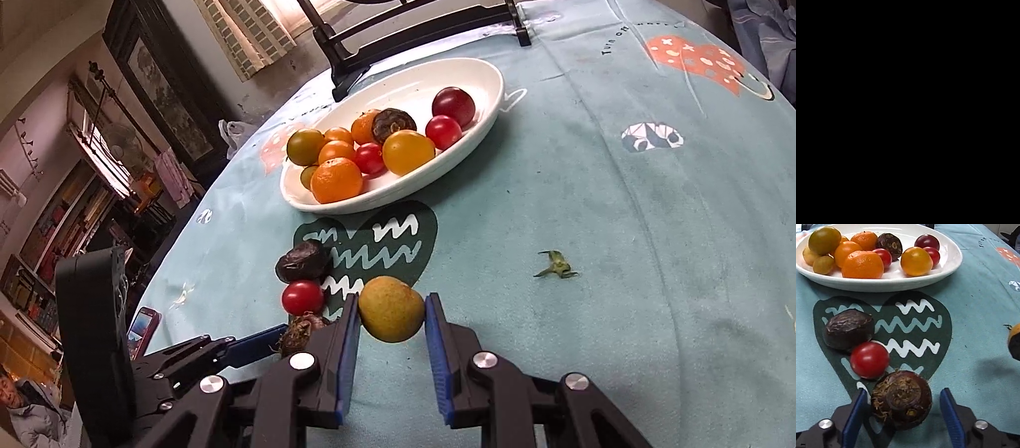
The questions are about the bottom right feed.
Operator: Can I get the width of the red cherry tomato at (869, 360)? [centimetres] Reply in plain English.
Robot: The real width of the red cherry tomato at (869, 360) is roughly 2.7 centimetres.
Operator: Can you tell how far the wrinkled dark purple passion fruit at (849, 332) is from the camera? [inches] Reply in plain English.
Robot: Measured from the camera, the wrinkled dark purple passion fruit at (849, 332) is 4.9 inches away.
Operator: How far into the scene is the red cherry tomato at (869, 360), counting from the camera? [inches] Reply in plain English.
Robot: The red cherry tomato at (869, 360) sits 4.7 inches from the camera.
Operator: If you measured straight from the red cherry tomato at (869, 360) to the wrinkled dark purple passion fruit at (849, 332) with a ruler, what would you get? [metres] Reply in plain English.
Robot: The 3D distance between the red cherry tomato at (869, 360) and the wrinkled dark purple passion fruit at (849, 332) comes to 0.027 metres.
